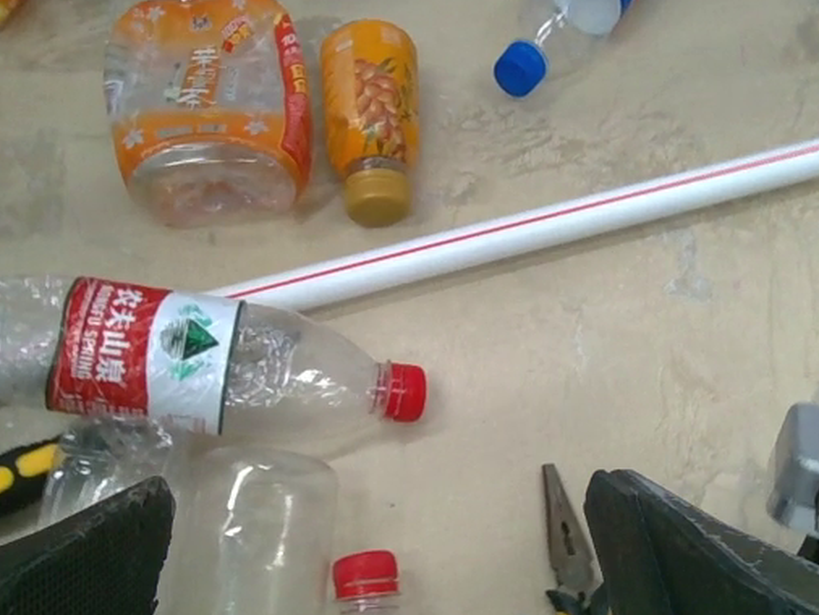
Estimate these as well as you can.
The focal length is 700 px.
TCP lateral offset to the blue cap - Right 6.6 cm
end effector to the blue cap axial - 35.5 cm
